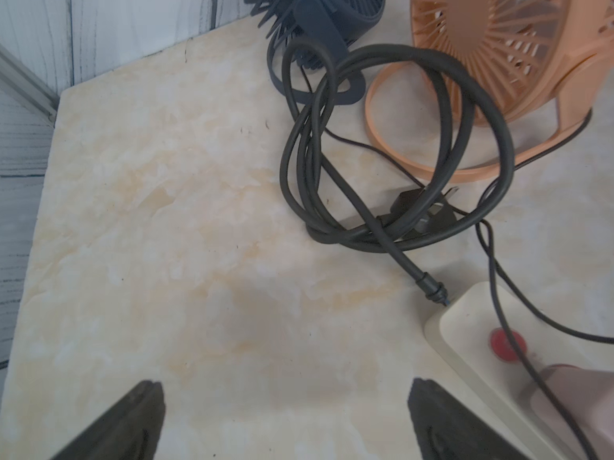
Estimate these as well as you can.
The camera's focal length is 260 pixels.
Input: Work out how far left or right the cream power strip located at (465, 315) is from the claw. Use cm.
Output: right by 10.9
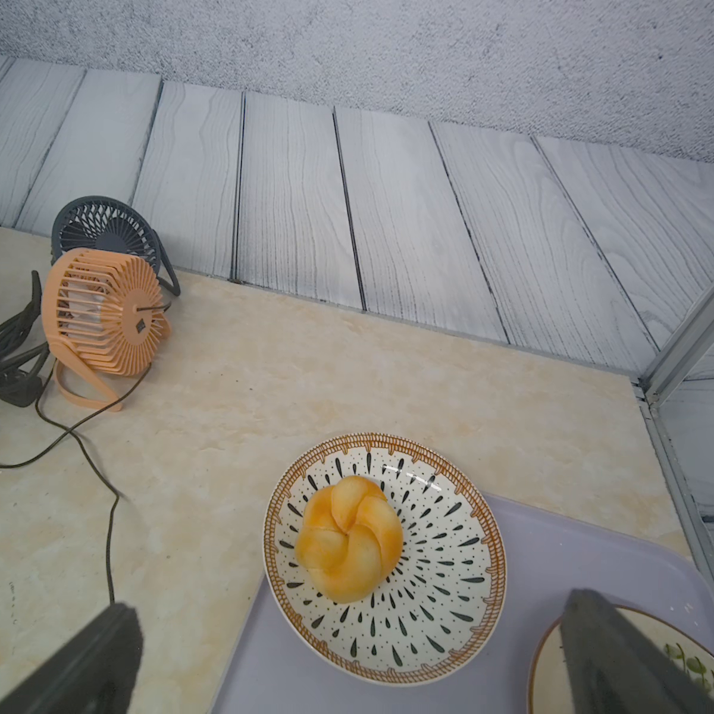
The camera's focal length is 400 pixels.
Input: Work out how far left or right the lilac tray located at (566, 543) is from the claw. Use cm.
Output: right by 21.6
